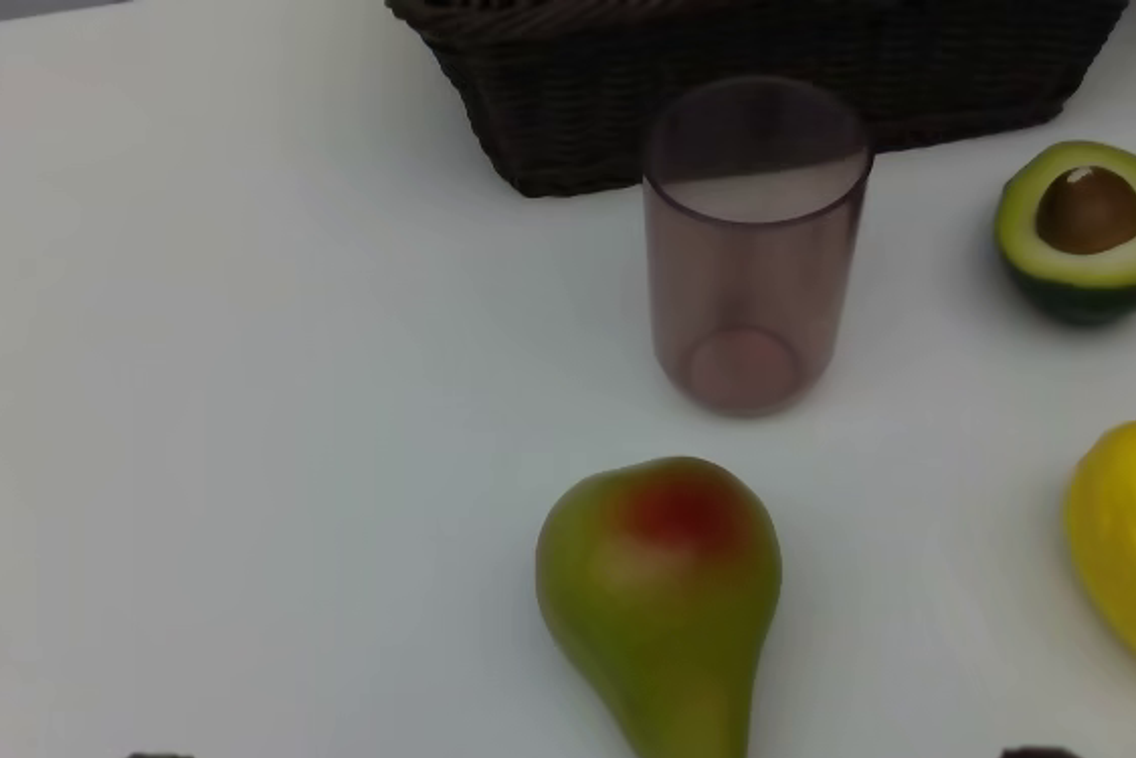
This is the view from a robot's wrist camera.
Q1. To bring the cup to the middle of the view, should the viewport pan left or right?
A1. right

Q2. Zoomed in at the top of this image and scrolling down, which of the cup or the pear comes into view first?
A2. the cup

